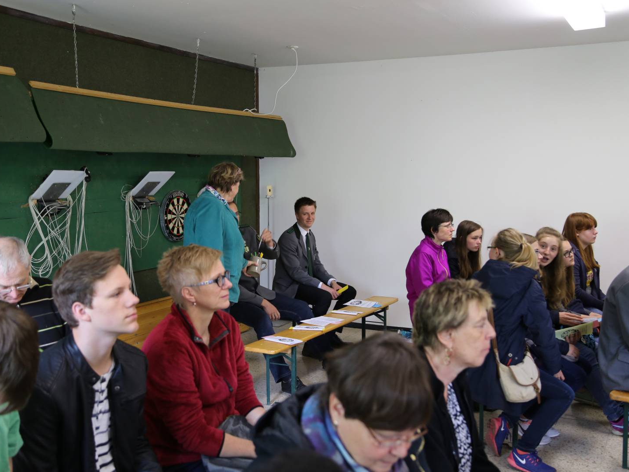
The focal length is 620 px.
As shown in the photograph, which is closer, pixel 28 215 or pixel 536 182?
pixel 28 215

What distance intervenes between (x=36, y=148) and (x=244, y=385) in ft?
9.45

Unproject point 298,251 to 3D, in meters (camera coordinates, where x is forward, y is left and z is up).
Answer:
(5.71, 0.15, -0.14)

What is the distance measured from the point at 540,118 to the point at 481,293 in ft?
14.0

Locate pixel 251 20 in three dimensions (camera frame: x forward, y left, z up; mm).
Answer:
(4791, 486, 1656)

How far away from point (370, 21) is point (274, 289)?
243cm

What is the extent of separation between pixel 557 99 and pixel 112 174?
160 inches

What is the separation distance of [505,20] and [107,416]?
165 inches

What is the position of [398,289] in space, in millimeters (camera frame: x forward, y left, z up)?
(6672, -896, -566)

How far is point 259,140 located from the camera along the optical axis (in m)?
6.25

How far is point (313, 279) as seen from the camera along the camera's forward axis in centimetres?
569

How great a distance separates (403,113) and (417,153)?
0.44 meters

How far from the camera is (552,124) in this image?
19.3ft

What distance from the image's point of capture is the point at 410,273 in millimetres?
5079

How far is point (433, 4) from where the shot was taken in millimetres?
4330

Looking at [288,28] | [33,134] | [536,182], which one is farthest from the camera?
[536,182]

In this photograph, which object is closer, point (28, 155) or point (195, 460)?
point (195, 460)

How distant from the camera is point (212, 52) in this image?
604 cm

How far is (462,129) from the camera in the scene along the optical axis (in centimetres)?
626

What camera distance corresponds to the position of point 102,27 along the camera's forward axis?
493cm

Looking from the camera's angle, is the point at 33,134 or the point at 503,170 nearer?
the point at 33,134

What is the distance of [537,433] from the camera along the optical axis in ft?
11.4

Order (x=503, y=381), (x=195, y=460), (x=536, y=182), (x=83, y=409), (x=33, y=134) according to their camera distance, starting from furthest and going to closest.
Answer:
(x=536, y=182)
(x=33, y=134)
(x=503, y=381)
(x=195, y=460)
(x=83, y=409)
